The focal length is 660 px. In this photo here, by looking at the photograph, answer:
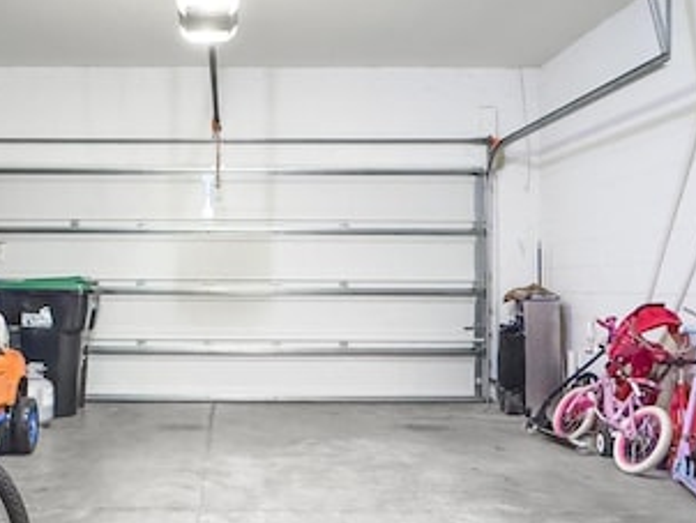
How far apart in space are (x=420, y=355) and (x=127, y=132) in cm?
324

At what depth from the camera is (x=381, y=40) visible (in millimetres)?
5393

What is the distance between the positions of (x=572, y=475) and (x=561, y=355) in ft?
6.20

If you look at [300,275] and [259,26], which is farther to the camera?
[300,275]

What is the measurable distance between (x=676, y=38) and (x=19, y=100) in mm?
4848

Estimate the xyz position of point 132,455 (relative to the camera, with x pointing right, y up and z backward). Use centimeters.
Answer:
(-125, -112, -358)

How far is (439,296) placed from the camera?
19.9 feet

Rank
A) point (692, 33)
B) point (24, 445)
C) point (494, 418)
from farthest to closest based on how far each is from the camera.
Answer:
point (494, 418) → point (692, 33) → point (24, 445)

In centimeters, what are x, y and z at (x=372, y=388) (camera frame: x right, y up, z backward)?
(17, -113, -591)

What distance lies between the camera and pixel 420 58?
19.4 feet

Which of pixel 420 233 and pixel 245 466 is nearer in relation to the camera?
pixel 245 466

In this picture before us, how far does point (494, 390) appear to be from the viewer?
596cm

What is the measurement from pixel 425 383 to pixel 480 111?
2.43 meters

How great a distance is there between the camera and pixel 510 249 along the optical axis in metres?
6.20

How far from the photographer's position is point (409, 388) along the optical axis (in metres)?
5.97

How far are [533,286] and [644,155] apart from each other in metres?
1.31

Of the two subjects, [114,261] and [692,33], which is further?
[114,261]

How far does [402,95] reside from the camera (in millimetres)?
6114

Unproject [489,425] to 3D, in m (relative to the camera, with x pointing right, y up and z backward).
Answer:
(0.96, -1.19, -4.99)

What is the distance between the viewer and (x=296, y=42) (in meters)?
5.31

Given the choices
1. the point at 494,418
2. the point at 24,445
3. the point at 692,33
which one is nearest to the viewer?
the point at 24,445

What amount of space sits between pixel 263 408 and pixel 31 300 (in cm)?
208

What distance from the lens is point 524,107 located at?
20.7 ft
